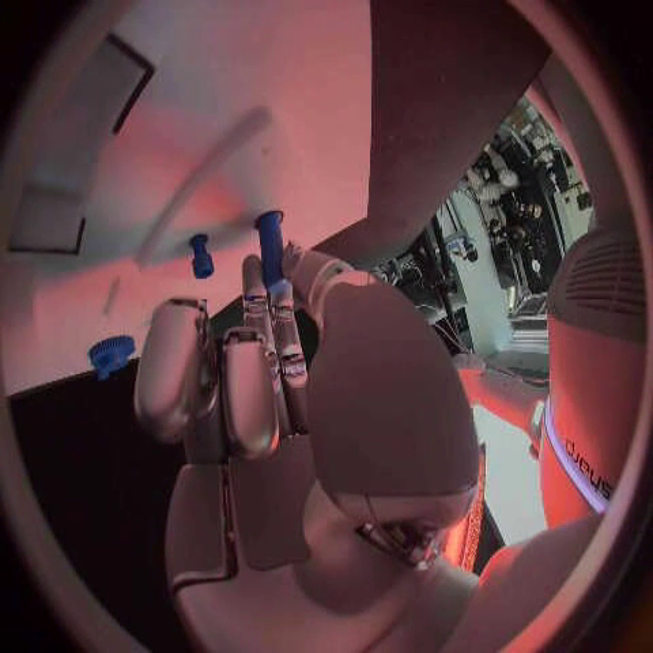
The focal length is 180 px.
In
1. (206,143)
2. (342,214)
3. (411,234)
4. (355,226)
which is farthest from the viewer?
(411,234)

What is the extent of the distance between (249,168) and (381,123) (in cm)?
8.4

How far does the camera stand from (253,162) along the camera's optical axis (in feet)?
0.25

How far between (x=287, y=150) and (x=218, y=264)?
3.78 inches

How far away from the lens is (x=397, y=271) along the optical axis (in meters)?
1.19

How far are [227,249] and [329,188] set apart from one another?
0.293 feet

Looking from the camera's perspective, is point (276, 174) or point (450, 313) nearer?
point (276, 174)

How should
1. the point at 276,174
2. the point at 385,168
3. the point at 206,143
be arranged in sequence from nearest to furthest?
the point at 206,143, the point at 276,174, the point at 385,168

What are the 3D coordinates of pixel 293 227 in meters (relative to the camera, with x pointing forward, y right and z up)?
(0.154, -0.027, 0.069)

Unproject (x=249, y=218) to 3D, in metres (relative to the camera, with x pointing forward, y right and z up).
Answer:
(0.110, -0.049, 0.057)

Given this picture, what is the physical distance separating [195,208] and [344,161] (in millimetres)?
99

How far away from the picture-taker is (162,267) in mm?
96

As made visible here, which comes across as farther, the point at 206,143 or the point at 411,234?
the point at 411,234

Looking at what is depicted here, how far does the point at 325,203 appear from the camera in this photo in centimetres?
14.7

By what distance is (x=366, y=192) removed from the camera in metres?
0.16

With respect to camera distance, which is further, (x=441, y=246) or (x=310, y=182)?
(x=441, y=246)

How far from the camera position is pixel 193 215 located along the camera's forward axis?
0.260 ft

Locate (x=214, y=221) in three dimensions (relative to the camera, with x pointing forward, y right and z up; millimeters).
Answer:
(92, -65, 50)

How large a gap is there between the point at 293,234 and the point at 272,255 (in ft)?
0.19

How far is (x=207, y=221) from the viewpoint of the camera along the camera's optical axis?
89 millimetres

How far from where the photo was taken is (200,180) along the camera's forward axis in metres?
0.07

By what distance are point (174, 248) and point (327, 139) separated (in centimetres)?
10.7

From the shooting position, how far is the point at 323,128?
7.8 cm
